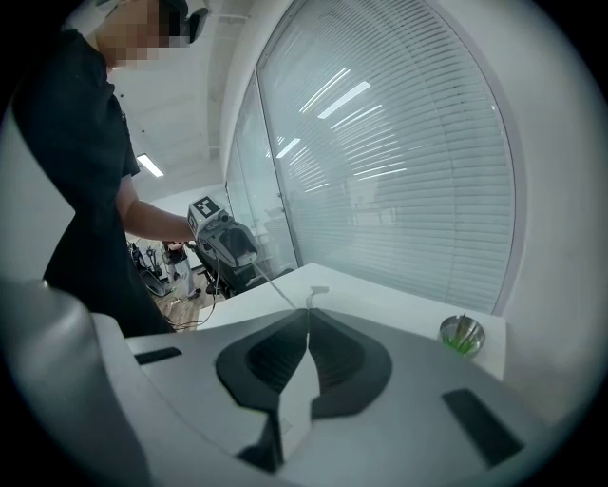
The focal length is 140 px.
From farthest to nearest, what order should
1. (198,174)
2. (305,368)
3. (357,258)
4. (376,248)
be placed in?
(198,174), (357,258), (376,248), (305,368)

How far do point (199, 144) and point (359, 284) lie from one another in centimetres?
487.7

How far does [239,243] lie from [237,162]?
2161 millimetres

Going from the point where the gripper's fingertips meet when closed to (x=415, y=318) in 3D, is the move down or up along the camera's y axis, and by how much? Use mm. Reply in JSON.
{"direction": "down", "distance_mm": 136}

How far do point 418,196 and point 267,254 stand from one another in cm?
166.2

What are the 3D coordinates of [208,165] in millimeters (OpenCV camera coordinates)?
(-3255, -2355, 3855)

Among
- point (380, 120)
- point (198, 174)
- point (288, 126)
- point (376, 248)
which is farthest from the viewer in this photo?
point (198, 174)

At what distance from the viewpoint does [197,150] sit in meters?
3.18

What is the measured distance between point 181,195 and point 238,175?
10.700 feet

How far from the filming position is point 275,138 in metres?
0.84

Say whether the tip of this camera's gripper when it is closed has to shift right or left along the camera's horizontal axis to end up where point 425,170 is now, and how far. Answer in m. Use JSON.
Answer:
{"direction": "right", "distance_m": 0.315}

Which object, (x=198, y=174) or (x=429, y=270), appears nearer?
(x=429, y=270)

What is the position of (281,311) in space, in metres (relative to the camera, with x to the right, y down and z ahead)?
(-0.084, 0.239, 0.424)

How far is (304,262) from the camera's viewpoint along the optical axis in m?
0.99

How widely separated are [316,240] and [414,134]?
0.64 meters

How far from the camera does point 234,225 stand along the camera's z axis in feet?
1.15

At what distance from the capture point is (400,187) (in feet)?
1.20

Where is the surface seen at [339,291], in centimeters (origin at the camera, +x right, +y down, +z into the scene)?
(10.7, 18.4, 46.1)

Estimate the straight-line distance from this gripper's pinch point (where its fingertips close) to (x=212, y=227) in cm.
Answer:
30.6

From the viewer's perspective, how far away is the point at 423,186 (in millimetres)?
313

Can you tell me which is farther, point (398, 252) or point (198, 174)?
point (198, 174)

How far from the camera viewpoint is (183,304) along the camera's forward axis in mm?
2032

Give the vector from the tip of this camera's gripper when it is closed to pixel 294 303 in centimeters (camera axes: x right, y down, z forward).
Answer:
(-4.0, 17.2, 34.8)

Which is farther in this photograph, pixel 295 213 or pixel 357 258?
pixel 295 213

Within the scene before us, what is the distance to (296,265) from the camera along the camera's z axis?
3.467 ft

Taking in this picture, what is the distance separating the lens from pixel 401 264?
0.43 metres

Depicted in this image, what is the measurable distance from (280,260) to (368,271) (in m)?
0.94
